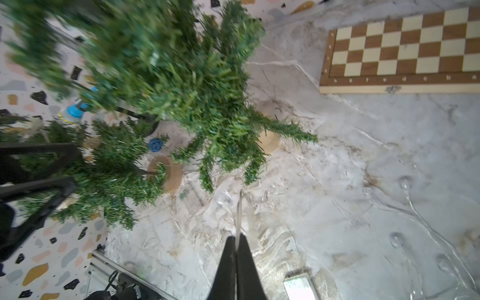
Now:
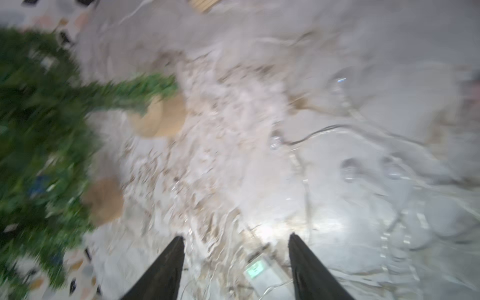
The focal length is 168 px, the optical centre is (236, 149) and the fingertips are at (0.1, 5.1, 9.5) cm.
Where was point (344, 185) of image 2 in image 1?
[389, 248]
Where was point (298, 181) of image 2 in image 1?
[353, 232]
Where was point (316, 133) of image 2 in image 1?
[378, 205]
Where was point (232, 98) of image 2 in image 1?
[321, 154]
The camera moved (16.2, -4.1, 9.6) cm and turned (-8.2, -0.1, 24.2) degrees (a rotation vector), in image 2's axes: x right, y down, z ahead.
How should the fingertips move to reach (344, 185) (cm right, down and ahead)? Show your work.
Match in image 1: (389, 248)
Lens distortion: small
Corrected for the turn = (389, 248) rotated by (8.2, 0.1, -24.2) degrees = (404, 152)
Disparity in x = 404 - 344 = 60 px
Pixels from centre = 404 - 236 = 168 px
Depth = (focal length * move right - pixels from centre * move ahead) / disparity = (168 * 16.2 - 168 * 9.6) / 60 = (2721.6 - 1612.8) / 60 = 1108.8 / 60 = 18.5 cm
Right of the camera ~ 11.9 cm
Down from the camera ~ 3.8 cm
Offset = (right, down, depth) - fingertips = (11.9, 3.8, 18.5) - (0.1, 5.1, 9.5) = (11.8, -1.3, 9.0) cm
Between the fingers? no
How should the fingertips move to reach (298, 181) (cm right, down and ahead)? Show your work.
Match in image 1: (353, 232)
Lens distortion: small
Corrected for the turn = (353, 232) rotated by (8.2, 0.1, -24.2) degrees = (367, 153)
Disparity in x = 367 - 298 = 69 px
Pixels from centre = 367 - 236 = 131 px
Depth = (focal length * move right - pixels from centre * move ahead) / disparity = (168 * 16.2 - 131 * 9.6) / 69 = (2721.6 - 1257.6) / 69 = 1464 / 69 = 21.2 cm
Right of the camera ~ 7.8 cm
Down from the camera ~ 3.8 cm
Offset = (right, down, depth) - fingertips = (7.8, 3.8, 21.2) - (0.1, 5.1, 9.5) = (7.7, -1.3, 11.7) cm
Between the fingers? no
